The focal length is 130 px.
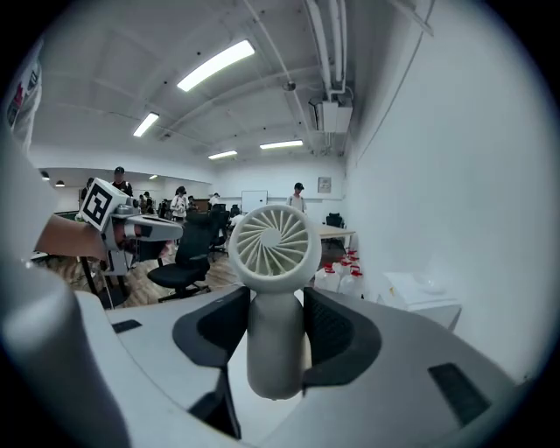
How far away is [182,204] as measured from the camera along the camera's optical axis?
288.5 centimetres

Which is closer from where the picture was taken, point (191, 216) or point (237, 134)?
point (191, 216)

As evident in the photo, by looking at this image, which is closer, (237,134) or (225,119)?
(225,119)

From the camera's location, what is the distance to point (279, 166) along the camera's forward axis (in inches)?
193.77

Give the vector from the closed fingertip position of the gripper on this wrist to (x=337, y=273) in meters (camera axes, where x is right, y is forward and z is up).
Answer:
(0.695, 1.334, -0.527)

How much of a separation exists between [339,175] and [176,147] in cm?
633.4

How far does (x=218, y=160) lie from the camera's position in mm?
5731

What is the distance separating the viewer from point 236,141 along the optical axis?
4.213 meters

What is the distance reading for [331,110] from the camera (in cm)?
184.5

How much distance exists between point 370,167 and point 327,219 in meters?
2.749

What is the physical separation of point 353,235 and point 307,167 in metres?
3.122

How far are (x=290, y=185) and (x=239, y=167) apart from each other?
2.475 metres

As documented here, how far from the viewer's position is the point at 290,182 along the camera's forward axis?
4858 mm

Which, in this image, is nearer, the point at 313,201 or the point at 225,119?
the point at 225,119

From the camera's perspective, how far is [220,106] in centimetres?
232.4

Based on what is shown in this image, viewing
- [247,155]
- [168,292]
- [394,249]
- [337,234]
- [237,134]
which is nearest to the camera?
[394,249]

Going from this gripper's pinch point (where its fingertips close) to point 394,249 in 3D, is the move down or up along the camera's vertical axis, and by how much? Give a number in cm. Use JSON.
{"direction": "down", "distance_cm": 17.2}

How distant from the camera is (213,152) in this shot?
4999mm

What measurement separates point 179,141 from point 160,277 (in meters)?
5.372

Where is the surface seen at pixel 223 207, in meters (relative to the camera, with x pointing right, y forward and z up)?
(-1.123, 2.610, 0.330)

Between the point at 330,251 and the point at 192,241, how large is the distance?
3.244 meters

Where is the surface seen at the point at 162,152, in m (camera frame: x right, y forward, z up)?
(-4.344, 3.709, 2.668)

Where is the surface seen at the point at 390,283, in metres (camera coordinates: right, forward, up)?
(0.506, 0.469, -0.271)

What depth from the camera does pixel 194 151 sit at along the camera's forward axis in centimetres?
482.5

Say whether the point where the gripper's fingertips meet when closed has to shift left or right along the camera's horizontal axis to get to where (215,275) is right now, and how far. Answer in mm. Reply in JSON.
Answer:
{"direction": "left", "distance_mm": 1066}

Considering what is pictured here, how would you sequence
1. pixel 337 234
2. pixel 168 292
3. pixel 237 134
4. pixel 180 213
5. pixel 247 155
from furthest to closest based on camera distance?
pixel 247 155, pixel 237 134, pixel 180 213, pixel 337 234, pixel 168 292

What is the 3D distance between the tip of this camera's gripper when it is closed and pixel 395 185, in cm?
141.9
